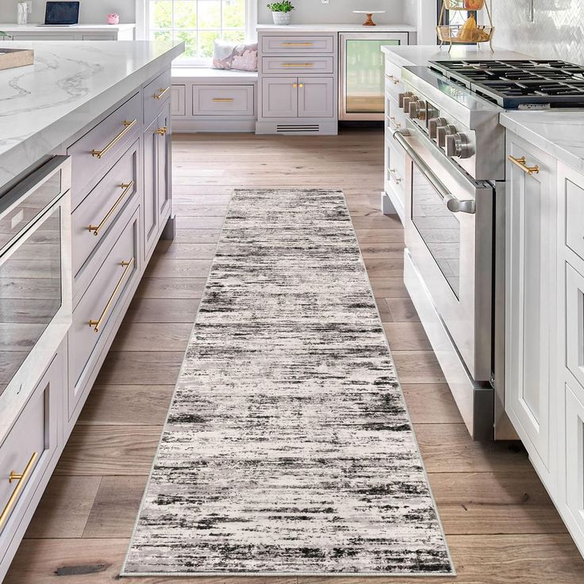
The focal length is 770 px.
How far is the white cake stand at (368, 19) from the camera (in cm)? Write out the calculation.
Edge pixels: (353, 11), (384, 12)
True span ~ 29.4 cm
Span in the image = sqrt((384 - 353)**2 + (12 - 11)**2) = 31 px
Distance = focal length * true span / span in the image = 770 * 29.4 / 31 = 730.3 cm
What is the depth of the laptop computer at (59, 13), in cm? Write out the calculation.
Edge pixels: (44, 13), (79, 13)
True span ~ 32.3 cm
Span in the image = 79 - 44 = 35 px
Distance = focal length * true span / span in the image = 770 * 32.3 / 35 = 710.6 cm
